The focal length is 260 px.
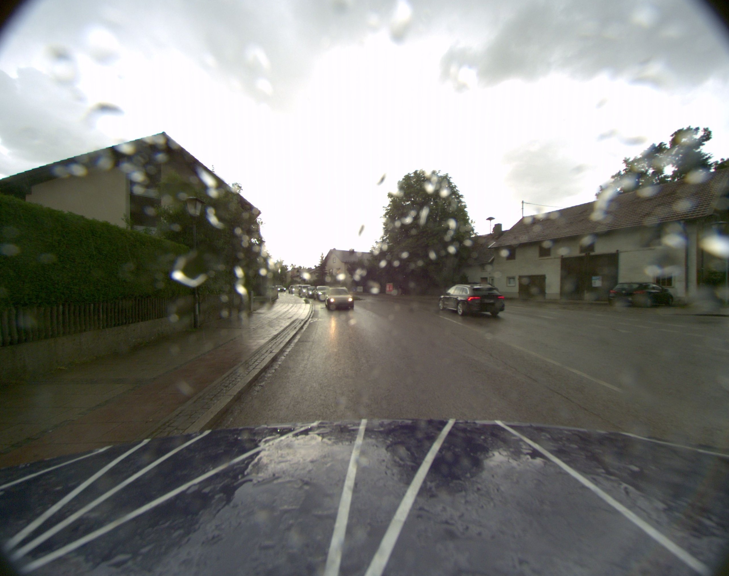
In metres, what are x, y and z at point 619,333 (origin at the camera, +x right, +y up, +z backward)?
(7.93, -1.40, -8.05)

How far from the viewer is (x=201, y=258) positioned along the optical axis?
8838mm

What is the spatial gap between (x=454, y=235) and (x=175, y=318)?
24401 millimetres

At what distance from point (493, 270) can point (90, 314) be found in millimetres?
29691

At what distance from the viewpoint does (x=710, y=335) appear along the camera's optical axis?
7494 millimetres

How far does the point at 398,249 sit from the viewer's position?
29384 mm

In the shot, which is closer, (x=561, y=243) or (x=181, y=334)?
(x=181, y=334)

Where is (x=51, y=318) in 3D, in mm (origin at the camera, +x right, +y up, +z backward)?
(-5184, -511, -4313)

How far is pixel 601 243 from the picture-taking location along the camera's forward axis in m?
19.7

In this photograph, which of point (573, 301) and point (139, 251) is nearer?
point (139, 251)

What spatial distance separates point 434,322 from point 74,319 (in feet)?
34.7

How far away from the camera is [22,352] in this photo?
3.90 metres

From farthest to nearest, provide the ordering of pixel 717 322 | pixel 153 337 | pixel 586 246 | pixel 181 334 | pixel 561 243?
pixel 561 243 → pixel 586 246 → pixel 717 322 → pixel 181 334 → pixel 153 337

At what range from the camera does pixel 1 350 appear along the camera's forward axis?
3671mm

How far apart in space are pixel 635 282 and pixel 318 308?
73.0ft

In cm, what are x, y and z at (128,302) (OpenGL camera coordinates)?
(-524, -32, -577)

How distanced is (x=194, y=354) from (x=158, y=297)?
203 cm

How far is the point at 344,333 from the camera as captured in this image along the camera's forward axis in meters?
9.03

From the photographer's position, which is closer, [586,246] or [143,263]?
[143,263]

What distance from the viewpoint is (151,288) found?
6414mm

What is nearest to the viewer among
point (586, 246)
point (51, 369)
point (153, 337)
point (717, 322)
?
point (51, 369)

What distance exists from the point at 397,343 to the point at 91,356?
659 centimetres

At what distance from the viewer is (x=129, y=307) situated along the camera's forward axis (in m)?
5.88
